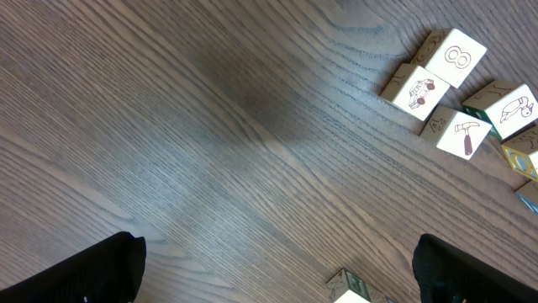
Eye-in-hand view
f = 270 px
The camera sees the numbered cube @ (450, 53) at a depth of 7 in.
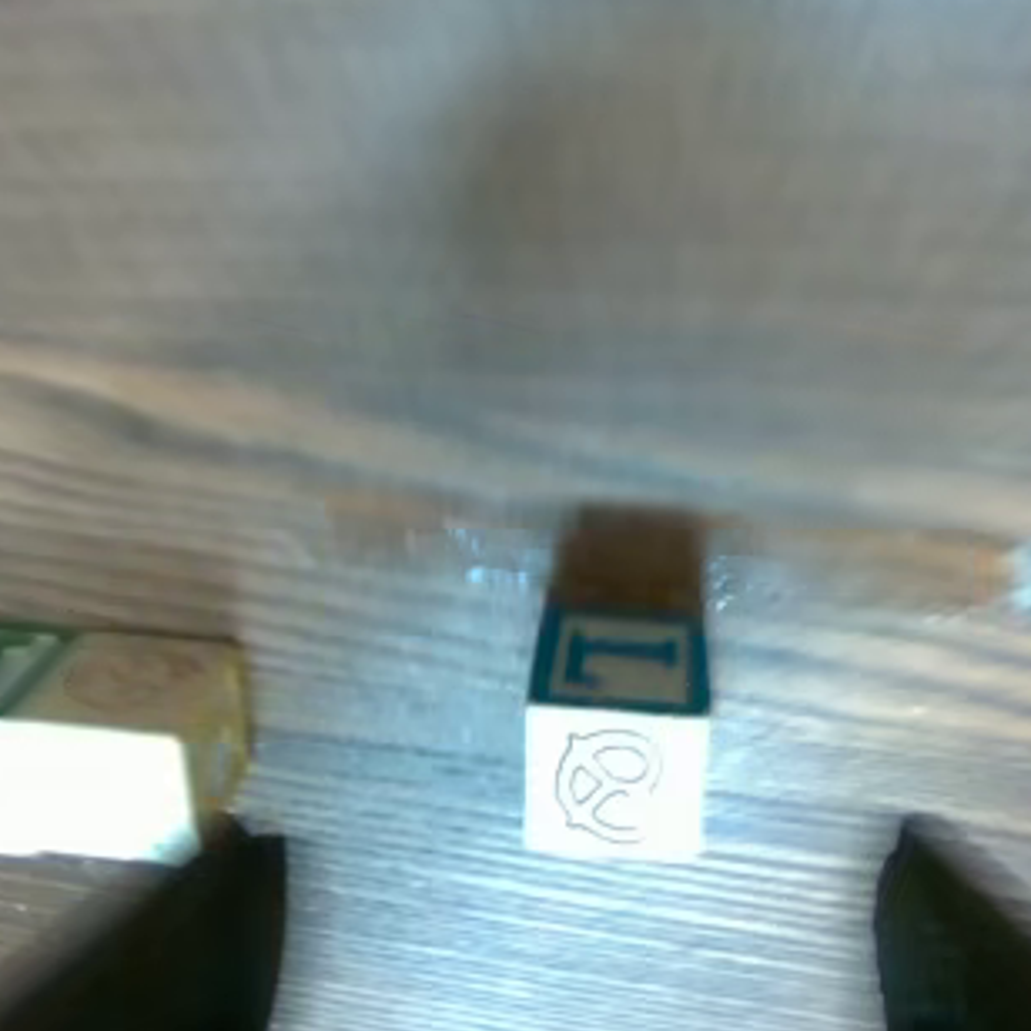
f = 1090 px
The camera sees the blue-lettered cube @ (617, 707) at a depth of 7 in.
